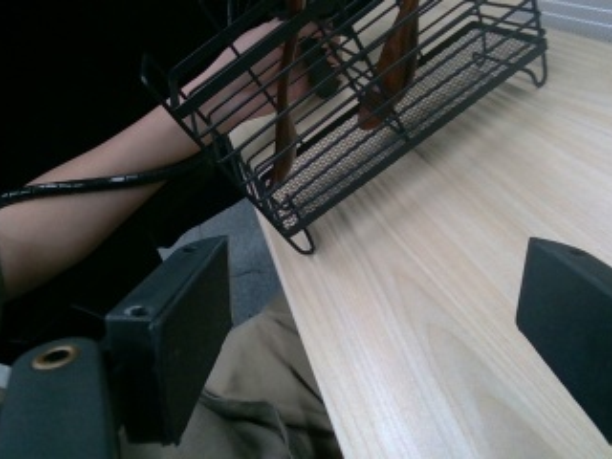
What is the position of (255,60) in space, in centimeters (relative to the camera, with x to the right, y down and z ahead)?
(-2.4, -8.1, 20.1)

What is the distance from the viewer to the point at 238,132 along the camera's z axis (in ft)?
1.58

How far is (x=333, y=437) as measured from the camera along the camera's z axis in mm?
333

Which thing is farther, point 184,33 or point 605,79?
point 184,33

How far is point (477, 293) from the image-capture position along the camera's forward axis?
7.99 inches

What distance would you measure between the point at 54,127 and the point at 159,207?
0.87 meters

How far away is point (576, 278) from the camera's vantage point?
76 mm

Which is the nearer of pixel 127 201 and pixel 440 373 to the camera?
pixel 440 373

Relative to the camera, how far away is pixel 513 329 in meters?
0.18

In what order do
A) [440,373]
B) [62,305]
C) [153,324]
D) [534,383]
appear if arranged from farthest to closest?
[62,305] > [440,373] > [534,383] > [153,324]

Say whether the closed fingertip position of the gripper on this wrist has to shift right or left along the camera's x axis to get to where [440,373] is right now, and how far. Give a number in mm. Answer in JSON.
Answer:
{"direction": "right", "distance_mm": 46}

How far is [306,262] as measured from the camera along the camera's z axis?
0.941ft

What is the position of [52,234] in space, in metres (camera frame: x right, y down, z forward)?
(-0.219, 0.004, 0.375)

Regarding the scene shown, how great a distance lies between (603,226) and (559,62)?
5.62 inches

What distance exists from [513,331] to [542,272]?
0.11 m

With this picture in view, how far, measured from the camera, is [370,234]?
270 millimetres

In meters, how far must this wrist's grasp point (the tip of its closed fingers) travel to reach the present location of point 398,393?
0.11

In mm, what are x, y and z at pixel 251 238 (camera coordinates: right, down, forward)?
(-190, 30, 1487)

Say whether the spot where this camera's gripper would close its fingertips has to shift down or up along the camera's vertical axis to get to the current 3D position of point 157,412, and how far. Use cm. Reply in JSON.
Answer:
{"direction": "down", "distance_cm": 2.3}

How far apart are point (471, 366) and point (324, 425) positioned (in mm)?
190

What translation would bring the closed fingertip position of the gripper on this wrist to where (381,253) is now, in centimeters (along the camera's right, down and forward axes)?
(3.0, 0.8, 14.3)

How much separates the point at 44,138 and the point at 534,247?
1.29 metres

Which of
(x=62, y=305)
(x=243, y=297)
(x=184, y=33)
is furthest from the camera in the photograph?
(x=243, y=297)

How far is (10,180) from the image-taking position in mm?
1105

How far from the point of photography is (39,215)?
371 mm

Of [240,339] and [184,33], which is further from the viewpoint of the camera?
[184,33]

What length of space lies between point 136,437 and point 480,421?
0.484 ft
